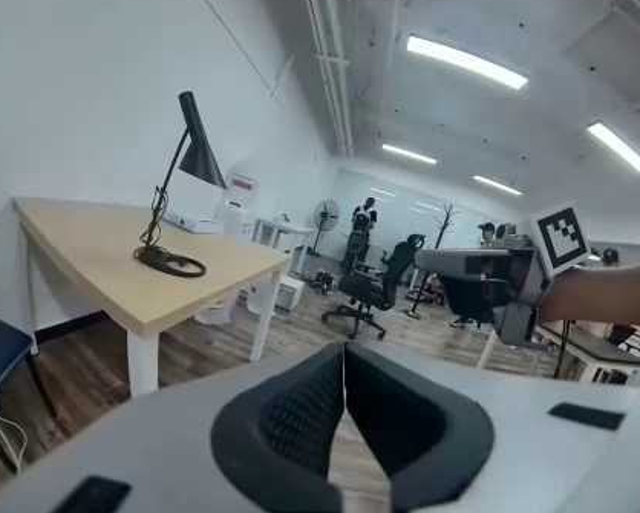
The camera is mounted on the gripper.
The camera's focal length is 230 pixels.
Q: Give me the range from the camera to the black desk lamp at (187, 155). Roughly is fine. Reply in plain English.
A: Estimated at 0.6 metres.
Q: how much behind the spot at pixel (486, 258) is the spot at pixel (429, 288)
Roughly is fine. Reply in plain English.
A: 3.9 metres, approximately.
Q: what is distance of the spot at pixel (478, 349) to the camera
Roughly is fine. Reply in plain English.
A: 2.5 metres, roughly.
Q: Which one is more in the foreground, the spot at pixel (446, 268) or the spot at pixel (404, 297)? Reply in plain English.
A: The closer one is the spot at pixel (446, 268).
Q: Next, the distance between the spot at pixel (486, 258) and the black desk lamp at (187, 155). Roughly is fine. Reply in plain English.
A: Looks like 0.7 metres.
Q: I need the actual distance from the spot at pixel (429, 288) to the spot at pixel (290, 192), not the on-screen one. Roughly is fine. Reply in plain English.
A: About 3.1 metres apart.
